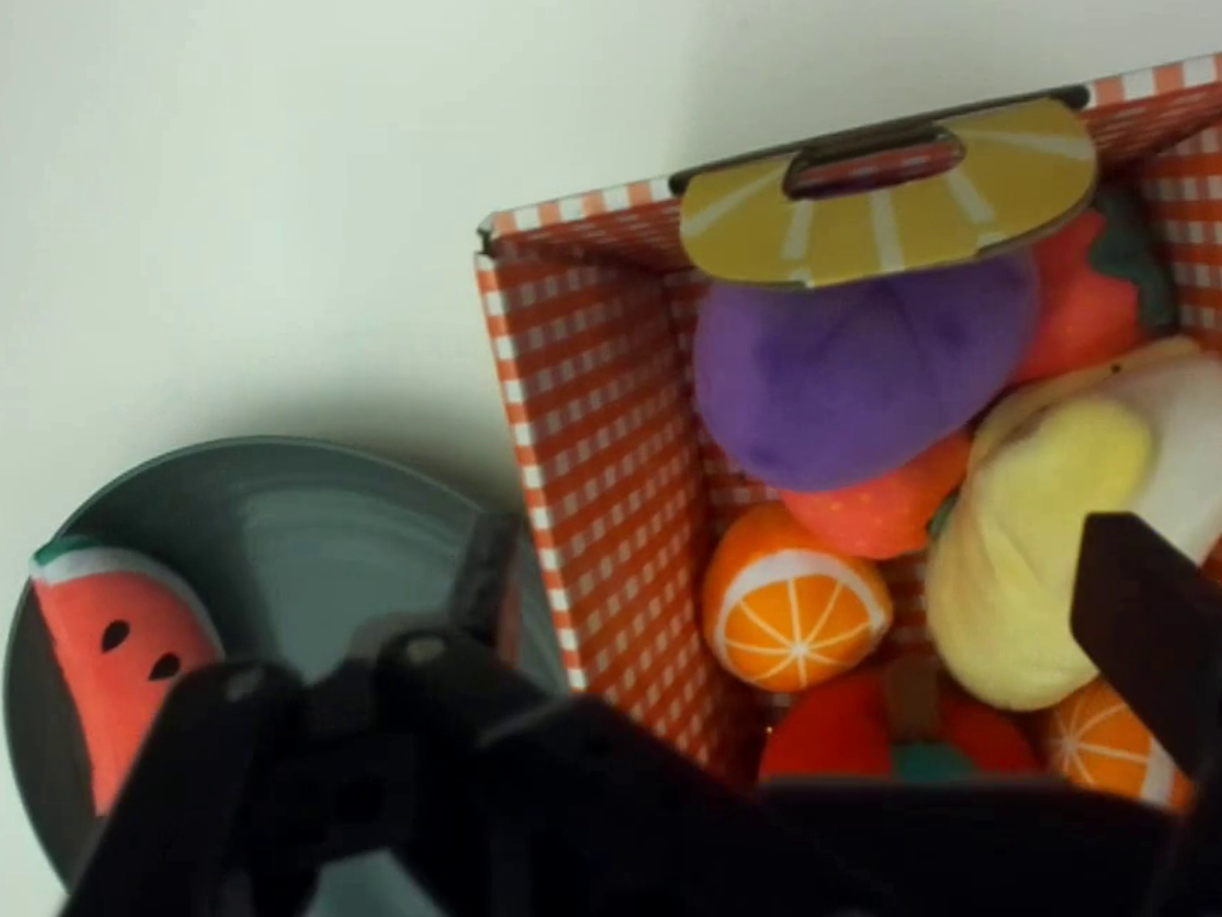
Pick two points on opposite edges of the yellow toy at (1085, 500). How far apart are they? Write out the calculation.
Physical size: about 10.6 cm
Edge pixels: (939, 658), (1219, 356)
Size in the image = sqrt((1219 - 939)^2 + (658 - 356)^2) = 412 px
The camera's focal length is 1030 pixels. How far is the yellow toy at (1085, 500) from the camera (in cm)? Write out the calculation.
Depth = focal length * physical size / size in the image = 1030 * 10.6 / 412 = 26.5 cm
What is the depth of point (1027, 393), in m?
0.253
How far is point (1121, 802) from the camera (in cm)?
9.4
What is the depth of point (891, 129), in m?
0.214
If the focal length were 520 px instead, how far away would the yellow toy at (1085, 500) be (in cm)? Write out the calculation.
Depth = focal length * physical size / size in the image = 520 * 10.6 / 412 = 13.4 cm
